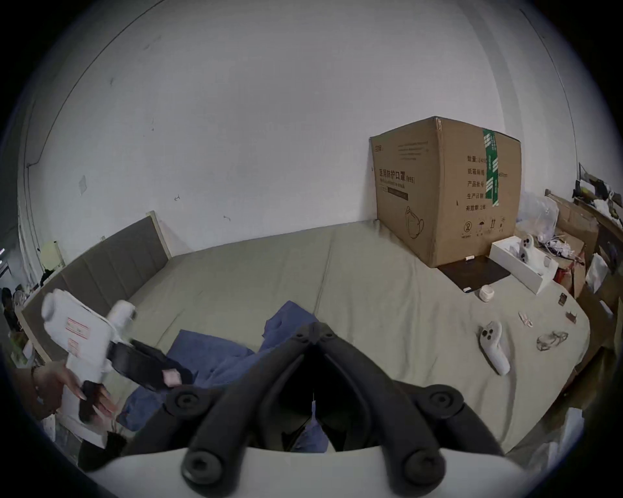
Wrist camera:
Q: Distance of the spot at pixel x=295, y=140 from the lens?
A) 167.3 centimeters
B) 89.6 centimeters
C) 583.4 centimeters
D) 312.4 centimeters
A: B
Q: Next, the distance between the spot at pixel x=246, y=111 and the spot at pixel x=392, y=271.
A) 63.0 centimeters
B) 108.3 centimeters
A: B
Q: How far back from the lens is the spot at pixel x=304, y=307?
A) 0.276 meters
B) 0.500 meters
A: B
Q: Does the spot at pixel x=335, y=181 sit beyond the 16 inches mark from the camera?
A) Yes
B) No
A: A
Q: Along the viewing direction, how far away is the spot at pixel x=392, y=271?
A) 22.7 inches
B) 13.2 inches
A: A
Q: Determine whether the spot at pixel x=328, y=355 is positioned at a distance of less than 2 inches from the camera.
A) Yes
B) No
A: B
